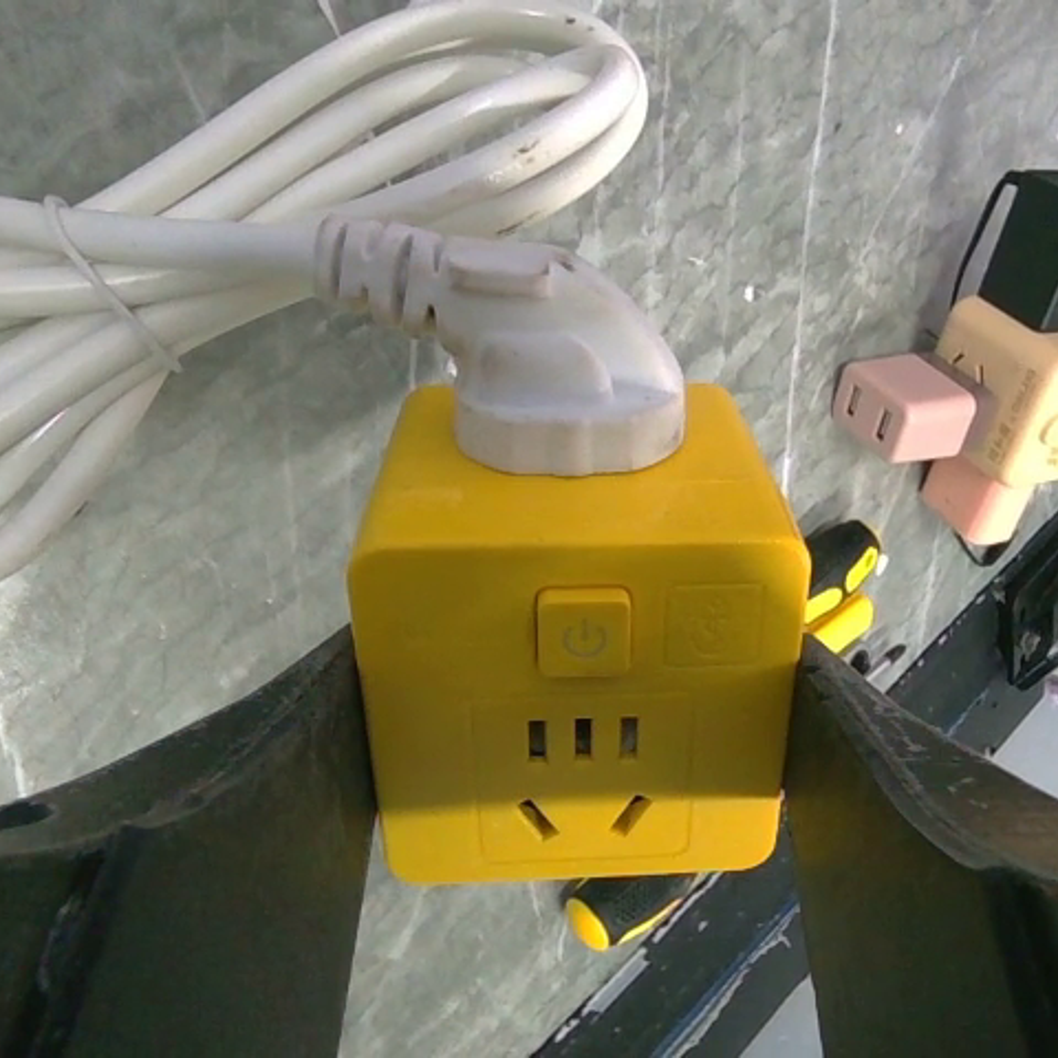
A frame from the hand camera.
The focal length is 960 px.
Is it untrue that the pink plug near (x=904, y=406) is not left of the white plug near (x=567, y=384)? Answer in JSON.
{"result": "no"}
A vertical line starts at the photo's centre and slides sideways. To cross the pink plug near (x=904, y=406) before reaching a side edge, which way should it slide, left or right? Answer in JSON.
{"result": "right"}
